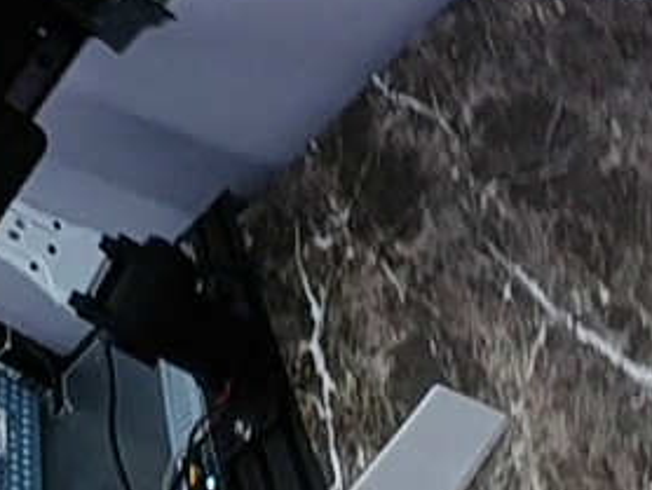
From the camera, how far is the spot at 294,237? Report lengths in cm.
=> Approximately 69.6 cm.
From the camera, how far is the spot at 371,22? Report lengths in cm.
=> Approximately 75.8 cm.
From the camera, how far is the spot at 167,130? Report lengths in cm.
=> Approximately 76.3 cm.
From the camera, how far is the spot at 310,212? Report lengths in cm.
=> Approximately 69.6 cm.
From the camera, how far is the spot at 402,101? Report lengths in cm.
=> Approximately 68.6 cm.
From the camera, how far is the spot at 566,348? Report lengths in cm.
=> Approximately 44.6 cm.
